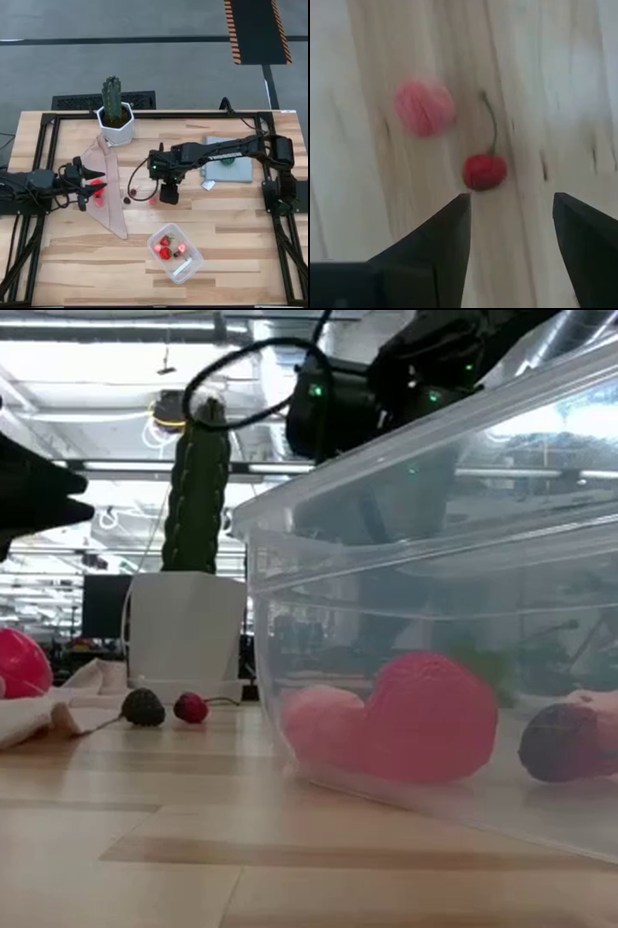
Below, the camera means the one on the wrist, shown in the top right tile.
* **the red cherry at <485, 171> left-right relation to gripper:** left
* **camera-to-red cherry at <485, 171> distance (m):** 0.14
